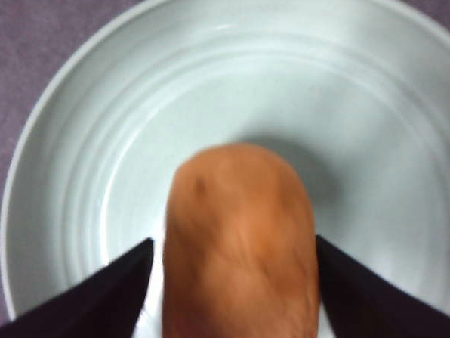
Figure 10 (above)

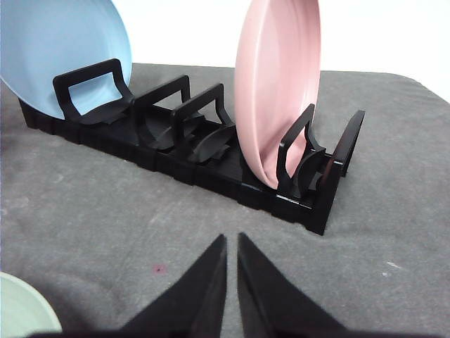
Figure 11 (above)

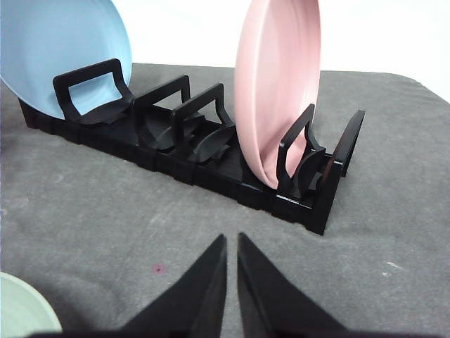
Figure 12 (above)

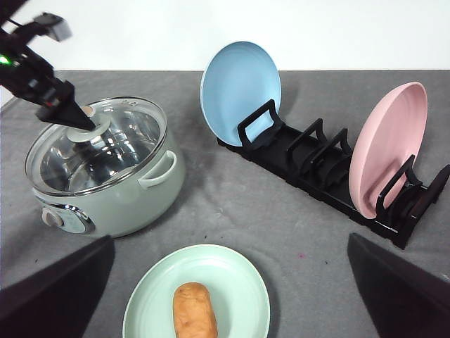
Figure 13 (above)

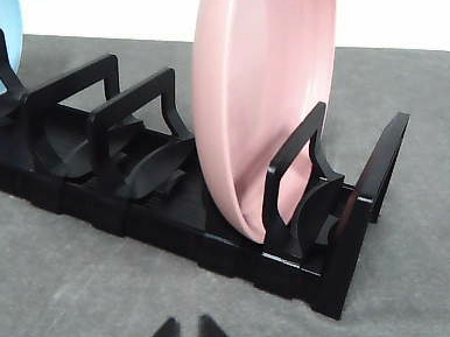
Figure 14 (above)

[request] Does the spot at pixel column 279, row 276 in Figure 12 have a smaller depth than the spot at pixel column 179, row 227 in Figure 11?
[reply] Yes
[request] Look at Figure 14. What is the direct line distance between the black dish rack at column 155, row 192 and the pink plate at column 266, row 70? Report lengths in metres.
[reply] Roughly 0.111 metres
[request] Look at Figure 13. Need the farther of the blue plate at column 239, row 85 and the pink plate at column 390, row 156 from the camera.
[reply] The blue plate
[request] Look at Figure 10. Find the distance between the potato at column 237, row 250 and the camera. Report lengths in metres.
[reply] Roughly 0.099 metres
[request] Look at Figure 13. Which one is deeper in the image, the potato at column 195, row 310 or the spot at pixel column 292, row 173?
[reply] The spot at pixel column 292, row 173
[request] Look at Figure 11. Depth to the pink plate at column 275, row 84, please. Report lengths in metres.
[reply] Roughly 0.339 metres
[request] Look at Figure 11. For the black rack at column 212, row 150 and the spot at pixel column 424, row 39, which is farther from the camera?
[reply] The spot at pixel column 424, row 39
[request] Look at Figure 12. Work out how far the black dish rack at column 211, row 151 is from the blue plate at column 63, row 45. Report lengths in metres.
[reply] Roughly 0.252 metres
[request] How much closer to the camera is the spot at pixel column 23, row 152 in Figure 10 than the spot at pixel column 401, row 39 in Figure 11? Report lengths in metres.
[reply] 0.533 metres
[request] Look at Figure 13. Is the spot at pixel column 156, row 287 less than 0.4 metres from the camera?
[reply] No
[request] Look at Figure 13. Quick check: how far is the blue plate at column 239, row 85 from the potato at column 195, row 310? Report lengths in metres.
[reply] Roughly 0.429 metres
